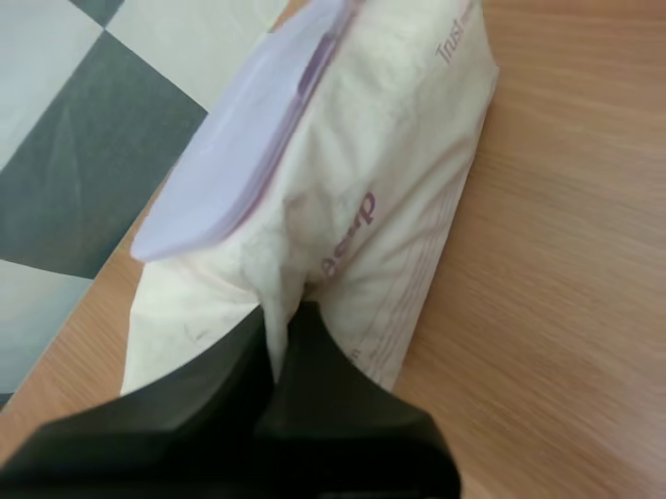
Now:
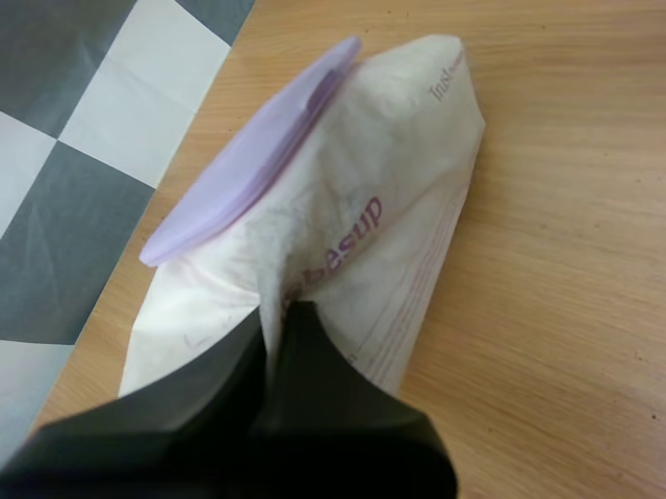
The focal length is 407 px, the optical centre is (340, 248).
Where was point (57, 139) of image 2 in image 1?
[104, 28]
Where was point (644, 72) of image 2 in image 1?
out of view
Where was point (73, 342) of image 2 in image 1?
[92, 276]
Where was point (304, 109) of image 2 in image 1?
moved
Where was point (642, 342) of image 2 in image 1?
out of view
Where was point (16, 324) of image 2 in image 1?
[30, 247]
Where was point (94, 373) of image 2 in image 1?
[114, 319]
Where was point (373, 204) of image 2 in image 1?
moved
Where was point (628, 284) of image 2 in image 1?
out of view
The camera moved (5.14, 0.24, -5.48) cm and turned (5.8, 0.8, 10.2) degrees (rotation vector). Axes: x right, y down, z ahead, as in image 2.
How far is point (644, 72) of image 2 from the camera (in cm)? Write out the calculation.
Same point in image 1: out of view, so can't triangulate
Depth by eye ≈ 18.6 cm
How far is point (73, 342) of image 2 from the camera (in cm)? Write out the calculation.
Same point in image 1: (92, 276)
Lens distortion: small
With the camera's turn undone = (92, 276) rotated by (-5.8, -0.8, -10.2) degrees = (92, 363)
Disparity in y = 363 - 342 = 21 px
Pixels from centre = 363 - 248 = 115 px
Depth = (focal length × move down - pixels from centre × move ahead) / disparity = (407 × 0.24 - 115 × (-5.48)) / 21 = (97.68 - (-630.2)) / 21 = 727.88 / 21 = 34.7 cm
